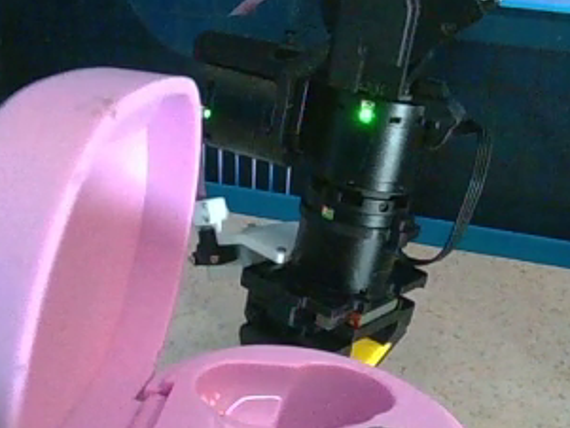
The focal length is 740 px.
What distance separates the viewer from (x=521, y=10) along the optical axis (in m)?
0.62

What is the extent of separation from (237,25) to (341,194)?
0.36 m

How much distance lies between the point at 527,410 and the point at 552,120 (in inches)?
11.06

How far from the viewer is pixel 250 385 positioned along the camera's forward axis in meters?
0.09

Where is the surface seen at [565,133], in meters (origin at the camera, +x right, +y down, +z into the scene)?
(0.246, -0.070, 0.651)

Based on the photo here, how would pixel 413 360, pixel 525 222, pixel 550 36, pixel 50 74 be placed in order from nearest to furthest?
1. pixel 413 360
2. pixel 550 36
3. pixel 525 222
4. pixel 50 74

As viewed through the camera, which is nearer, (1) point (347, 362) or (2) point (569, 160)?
(1) point (347, 362)

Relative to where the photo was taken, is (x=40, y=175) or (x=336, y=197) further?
(x=336, y=197)

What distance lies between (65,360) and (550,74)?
0.62 metres

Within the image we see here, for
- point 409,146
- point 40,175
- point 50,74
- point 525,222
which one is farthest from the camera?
point 50,74

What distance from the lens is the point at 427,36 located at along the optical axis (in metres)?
0.33

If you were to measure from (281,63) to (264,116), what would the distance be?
2.8 cm

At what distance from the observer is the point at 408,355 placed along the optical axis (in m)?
0.53

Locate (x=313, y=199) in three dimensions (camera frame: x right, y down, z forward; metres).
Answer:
(0.015, -0.007, 0.390)

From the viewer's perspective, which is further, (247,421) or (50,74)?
(50,74)

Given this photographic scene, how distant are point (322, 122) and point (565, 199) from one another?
0.38m

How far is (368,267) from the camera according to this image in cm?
38.9

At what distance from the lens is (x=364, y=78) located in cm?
33.9

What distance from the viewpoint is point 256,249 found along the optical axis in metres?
0.43

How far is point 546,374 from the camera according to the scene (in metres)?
0.51

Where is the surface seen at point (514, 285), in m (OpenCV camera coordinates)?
(0.191, 0.060, 0.611)

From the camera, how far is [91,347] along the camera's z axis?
8.4 cm

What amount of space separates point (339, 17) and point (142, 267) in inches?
10.04
